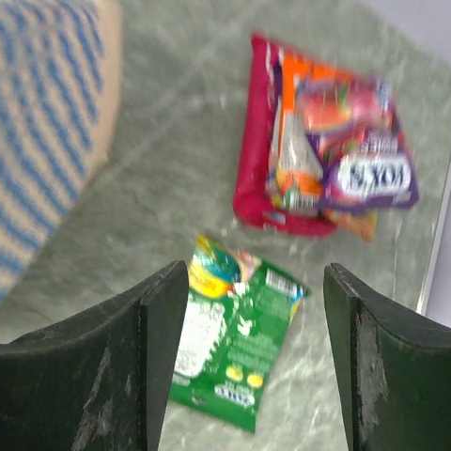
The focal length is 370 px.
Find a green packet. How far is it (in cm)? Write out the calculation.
Position in the image: (230, 350)
Opposite edges: (195, 409), (256, 257)
Span in pixels = √((256 − 195)² + (409 − 257)²) = 164 px
Real span ≈ 16.1 cm
Distance = focal length × real span ÷ span in pixels = 370 × 16.1 ÷ 164 = 36.3 cm
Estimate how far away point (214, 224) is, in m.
0.413
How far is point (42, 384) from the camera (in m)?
0.054
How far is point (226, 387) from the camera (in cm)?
36.6
